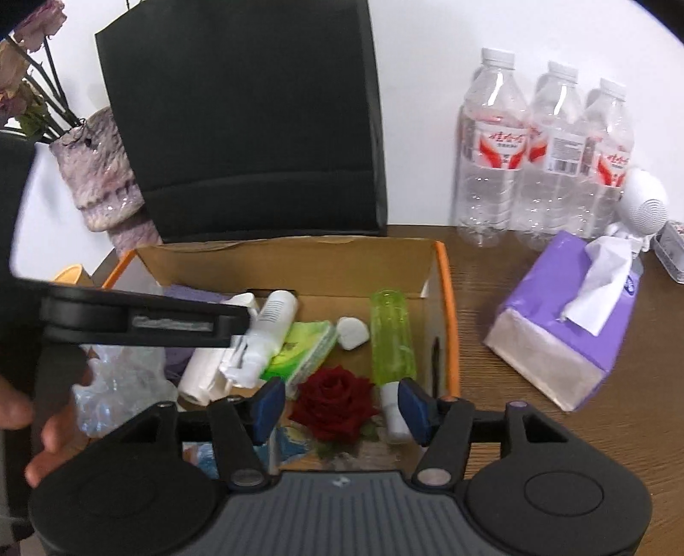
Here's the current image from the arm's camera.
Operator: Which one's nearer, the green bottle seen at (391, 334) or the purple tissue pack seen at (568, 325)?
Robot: That would be the purple tissue pack.
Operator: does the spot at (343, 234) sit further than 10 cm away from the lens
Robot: Yes.
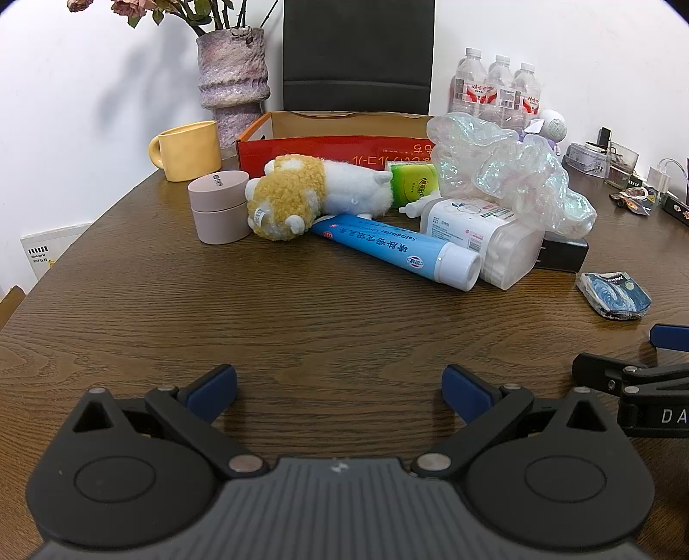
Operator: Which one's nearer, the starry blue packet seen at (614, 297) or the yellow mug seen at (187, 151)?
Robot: That would be the starry blue packet.
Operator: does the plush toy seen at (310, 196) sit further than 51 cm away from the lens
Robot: No.
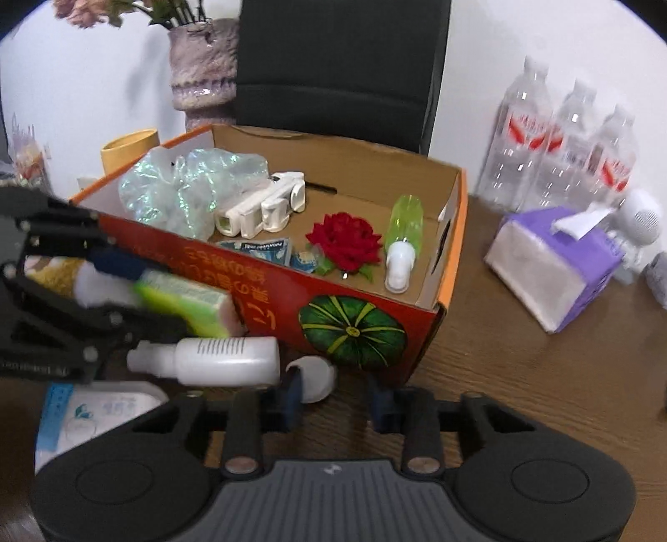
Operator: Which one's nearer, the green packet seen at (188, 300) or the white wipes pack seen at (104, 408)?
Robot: That would be the white wipes pack.
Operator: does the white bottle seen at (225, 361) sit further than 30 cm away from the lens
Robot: No.
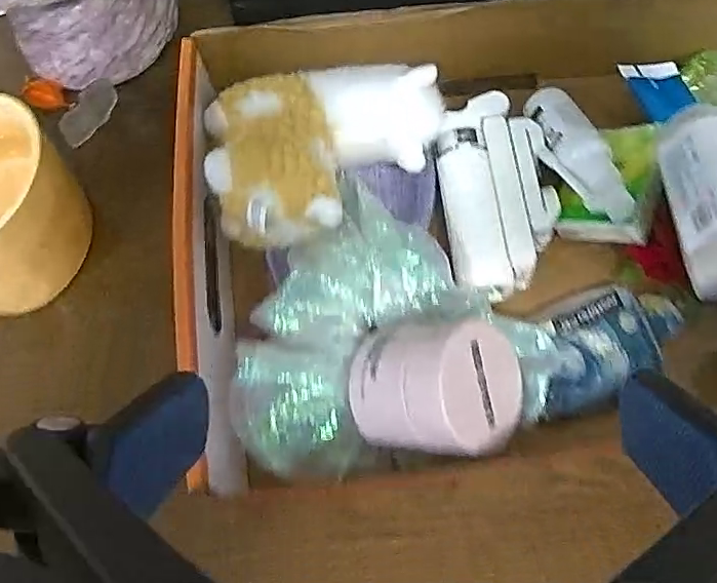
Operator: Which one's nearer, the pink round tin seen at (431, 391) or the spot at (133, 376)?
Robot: That would be the pink round tin seen at (431, 391).
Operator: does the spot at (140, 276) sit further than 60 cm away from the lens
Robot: No.
